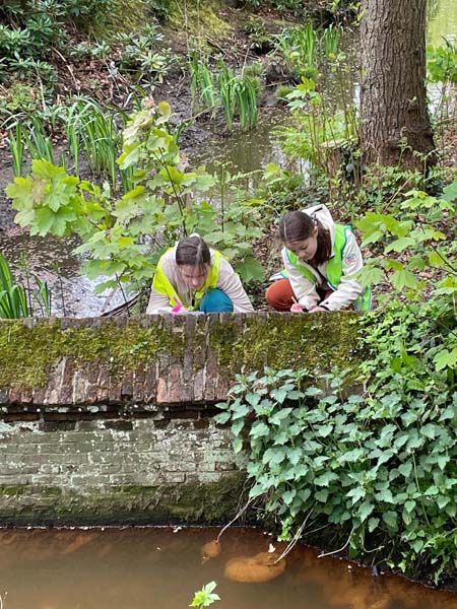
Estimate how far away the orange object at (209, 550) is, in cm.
303.9
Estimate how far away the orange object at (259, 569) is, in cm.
292.2
